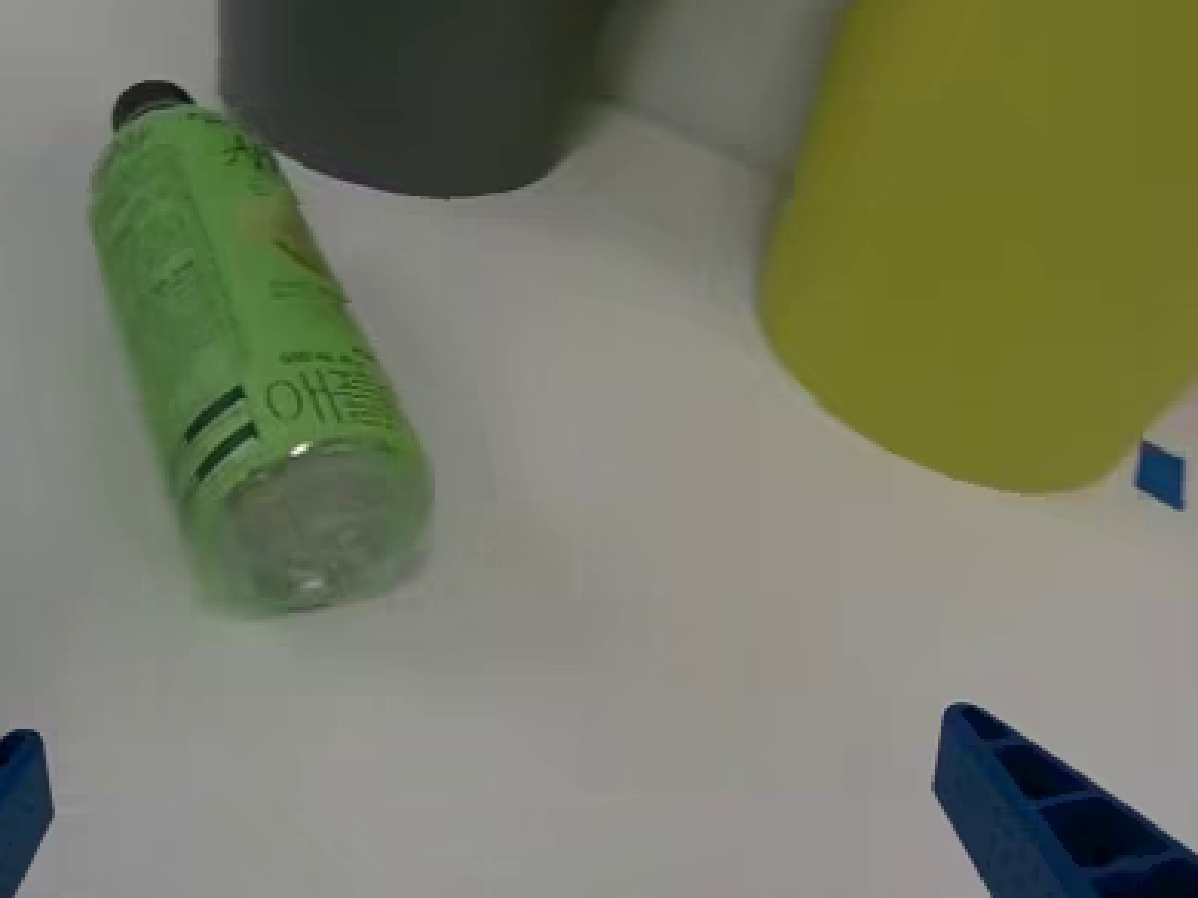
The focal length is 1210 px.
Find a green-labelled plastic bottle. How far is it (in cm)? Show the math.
Pixel: (258, 357)
Edges: (135, 382), (346, 308)
Size in the image = √((346 − 135)² + (382 − 308)²) = 224 px
Real size ≈ 6.0 cm
Distance = focal length × real size ÷ size in the image = 1210 × 6.0 ÷ 224 = 32.4 cm
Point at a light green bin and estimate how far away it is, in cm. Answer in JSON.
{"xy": [1040, 87], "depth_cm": 34.0}
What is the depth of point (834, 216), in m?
0.420
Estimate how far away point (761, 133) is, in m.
0.583
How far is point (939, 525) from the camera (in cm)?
40.8
